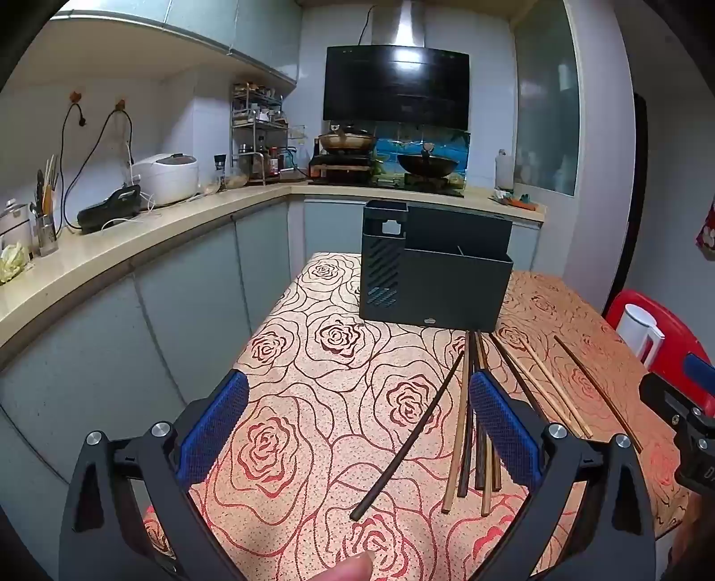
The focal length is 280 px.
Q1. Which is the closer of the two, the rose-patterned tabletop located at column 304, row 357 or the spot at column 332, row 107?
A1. The rose-patterned tabletop located at column 304, row 357.

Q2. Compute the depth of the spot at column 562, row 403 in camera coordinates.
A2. 244 millimeters.

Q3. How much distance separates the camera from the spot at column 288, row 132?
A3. 1540 millimeters.

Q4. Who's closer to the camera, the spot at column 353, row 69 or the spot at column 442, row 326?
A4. The spot at column 442, row 326.

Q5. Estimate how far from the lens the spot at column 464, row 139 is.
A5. 1400 millimeters.

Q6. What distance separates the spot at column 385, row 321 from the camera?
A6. 402 millimeters.

